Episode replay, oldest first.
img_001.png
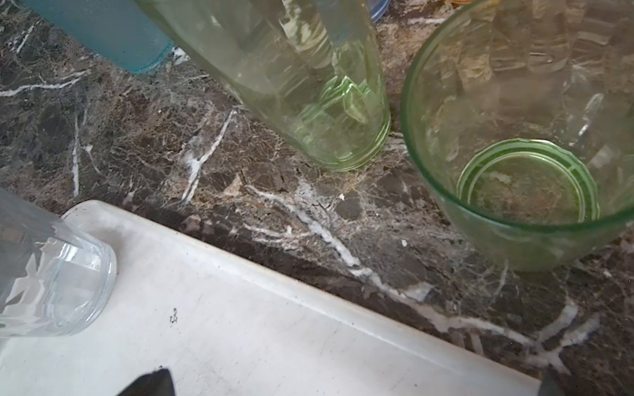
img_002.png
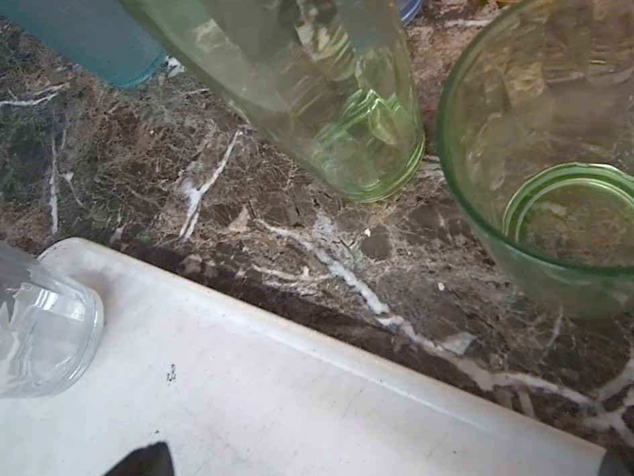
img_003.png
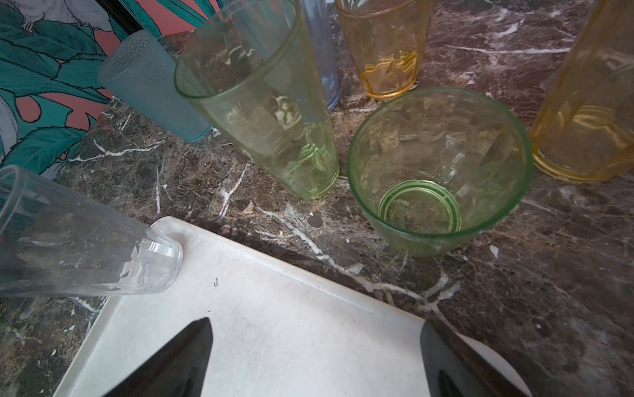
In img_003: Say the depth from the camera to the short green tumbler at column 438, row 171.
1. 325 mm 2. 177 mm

2. 177 mm

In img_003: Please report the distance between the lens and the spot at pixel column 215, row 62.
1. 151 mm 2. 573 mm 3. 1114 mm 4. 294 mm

1. 151 mm

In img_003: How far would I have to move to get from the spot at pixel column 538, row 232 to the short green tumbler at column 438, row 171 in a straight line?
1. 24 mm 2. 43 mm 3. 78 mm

3. 78 mm

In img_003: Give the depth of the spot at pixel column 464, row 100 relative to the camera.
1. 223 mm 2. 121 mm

2. 121 mm

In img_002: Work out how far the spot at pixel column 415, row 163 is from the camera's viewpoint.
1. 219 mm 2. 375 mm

1. 219 mm

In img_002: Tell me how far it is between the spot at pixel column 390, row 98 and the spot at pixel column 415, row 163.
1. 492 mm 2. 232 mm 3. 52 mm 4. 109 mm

3. 52 mm

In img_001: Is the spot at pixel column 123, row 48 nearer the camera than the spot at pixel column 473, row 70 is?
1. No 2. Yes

1. No

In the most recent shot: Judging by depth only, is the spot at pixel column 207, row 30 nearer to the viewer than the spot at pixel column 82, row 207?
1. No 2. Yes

2. Yes

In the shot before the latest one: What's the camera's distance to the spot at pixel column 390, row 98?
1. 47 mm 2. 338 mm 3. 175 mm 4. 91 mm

3. 175 mm

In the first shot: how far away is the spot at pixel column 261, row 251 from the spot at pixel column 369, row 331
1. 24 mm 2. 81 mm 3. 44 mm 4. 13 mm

2. 81 mm

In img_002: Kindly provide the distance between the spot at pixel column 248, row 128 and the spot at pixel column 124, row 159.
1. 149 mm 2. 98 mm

2. 98 mm

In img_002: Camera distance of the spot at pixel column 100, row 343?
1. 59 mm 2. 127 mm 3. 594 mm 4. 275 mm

4. 275 mm

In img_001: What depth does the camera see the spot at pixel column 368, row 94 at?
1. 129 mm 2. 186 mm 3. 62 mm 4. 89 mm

2. 186 mm

